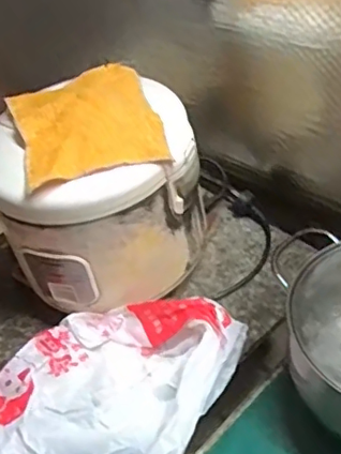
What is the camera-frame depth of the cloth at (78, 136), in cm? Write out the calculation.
Edge pixels: (24, 158), (163, 124)
True size parallel to the image plane ≈ 16.5 cm
Size in pixels = √((163 - 24)² + (158 - 124)²) = 143 px
Focal length ≈ 610 px
Distance = focal length · true size / size in pixels = 610 · 16.5 / 143 = 70.4 cm
